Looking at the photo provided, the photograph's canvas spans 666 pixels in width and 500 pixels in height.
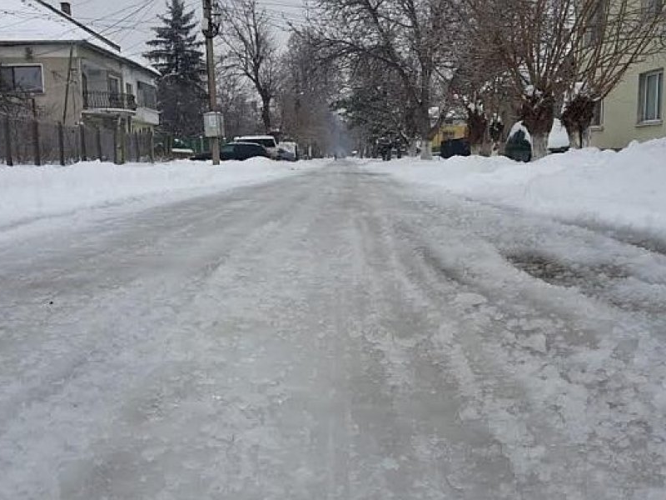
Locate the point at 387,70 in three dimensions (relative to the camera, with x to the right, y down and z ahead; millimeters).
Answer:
(2767, -9087, 33542)

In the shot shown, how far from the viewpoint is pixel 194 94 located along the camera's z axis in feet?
225

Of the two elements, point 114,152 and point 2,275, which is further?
point 114,152

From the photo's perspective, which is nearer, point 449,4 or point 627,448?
point 627,448

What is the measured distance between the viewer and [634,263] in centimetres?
558

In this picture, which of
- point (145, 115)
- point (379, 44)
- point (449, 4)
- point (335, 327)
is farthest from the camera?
point (145, 115)

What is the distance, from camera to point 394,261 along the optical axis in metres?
5.93

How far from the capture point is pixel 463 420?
266 cm

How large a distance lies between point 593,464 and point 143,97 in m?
54.3

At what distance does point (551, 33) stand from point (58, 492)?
19291mm

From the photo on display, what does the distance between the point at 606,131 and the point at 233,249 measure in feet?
82.4

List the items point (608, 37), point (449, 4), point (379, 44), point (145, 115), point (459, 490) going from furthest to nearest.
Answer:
point (145, 115)
point (379, 44)
point (449, 4)
point (608, 37)
point (459, 490)

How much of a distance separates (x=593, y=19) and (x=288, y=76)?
50547mm

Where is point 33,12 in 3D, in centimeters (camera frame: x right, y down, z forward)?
(-1862, -1479, 4169)

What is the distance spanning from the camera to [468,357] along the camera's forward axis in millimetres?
3357

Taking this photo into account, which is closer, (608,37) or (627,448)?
(627,448)

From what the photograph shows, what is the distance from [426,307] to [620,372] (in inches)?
57.0

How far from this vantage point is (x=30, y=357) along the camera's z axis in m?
3.39

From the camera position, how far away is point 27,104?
27.2 meters

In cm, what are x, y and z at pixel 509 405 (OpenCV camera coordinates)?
(74, 65, 278)

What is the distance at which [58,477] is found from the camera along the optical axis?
2257 millimetres

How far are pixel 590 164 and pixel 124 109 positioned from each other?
36.8m

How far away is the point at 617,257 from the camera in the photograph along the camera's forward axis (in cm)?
591
